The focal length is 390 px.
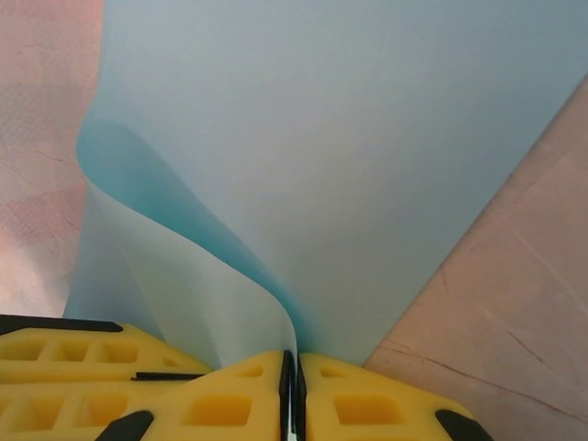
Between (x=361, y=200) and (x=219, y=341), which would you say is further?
(x=219, y=341)

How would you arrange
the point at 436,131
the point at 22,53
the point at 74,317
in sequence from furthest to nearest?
the point at 74,317
the point at 22,53
the point at 436,131

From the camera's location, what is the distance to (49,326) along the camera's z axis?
0.110m

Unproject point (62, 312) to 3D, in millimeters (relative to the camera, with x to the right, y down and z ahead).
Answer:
(-100, 39, 162)

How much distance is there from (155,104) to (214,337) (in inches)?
2.40

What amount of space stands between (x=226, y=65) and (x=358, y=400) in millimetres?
70

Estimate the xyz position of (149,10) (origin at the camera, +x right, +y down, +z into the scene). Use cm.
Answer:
(-3.2, -4.7, 8.5)

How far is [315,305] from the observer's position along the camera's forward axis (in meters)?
0.085

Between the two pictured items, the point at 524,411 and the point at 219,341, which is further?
the point at 219,341

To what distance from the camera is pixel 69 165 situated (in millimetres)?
124

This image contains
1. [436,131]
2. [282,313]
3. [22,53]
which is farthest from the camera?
[22,53]

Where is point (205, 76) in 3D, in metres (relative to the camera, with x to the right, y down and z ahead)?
(-0.019, -0.031, 0.083)

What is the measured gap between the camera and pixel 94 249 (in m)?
0.129

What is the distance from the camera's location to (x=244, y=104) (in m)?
0.079

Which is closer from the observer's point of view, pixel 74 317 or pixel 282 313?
pixel 282 313

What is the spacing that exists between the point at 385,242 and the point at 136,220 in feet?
0.230

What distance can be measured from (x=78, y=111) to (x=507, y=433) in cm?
13.1

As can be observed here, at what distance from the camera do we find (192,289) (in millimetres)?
100

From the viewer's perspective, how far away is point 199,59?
8.2 centimetres

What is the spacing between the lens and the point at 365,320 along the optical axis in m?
0.078

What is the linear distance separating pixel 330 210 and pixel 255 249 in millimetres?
23

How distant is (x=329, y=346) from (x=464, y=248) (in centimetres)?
3.8

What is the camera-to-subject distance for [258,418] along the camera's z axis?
6.0 centimetres
